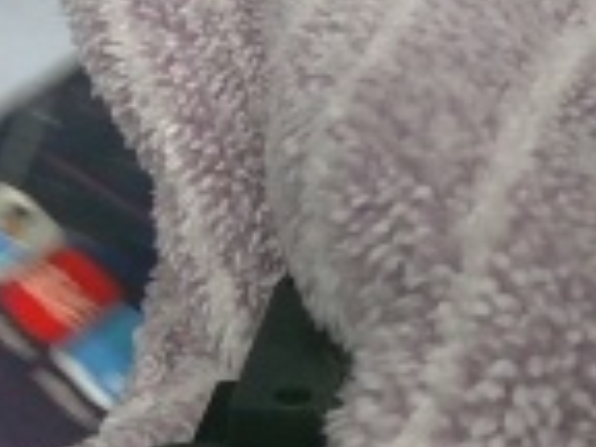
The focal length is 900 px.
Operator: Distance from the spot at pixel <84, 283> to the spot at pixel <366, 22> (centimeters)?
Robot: 6.5 cm
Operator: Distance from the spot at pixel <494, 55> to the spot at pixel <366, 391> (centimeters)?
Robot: 3.8 cm
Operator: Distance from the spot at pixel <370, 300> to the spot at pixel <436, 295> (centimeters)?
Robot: 0.6 cm
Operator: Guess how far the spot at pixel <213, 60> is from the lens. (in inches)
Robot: 4.0 in
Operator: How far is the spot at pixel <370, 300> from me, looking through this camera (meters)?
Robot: 0.074 m
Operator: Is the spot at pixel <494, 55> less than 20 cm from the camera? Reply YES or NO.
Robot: YES
